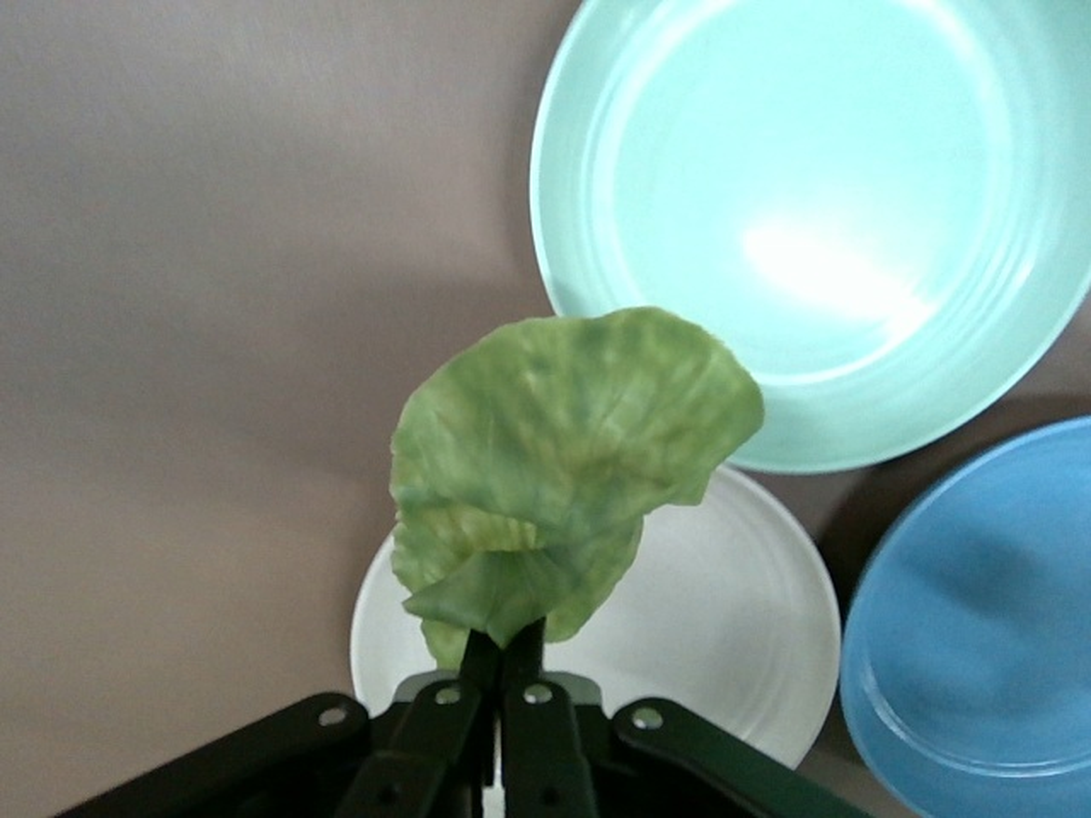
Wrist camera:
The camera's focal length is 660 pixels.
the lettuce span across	6 centimeters.
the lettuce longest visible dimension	9 centimeters.
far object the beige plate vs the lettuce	The beige plate.
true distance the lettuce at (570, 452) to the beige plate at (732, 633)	17 centimeters.
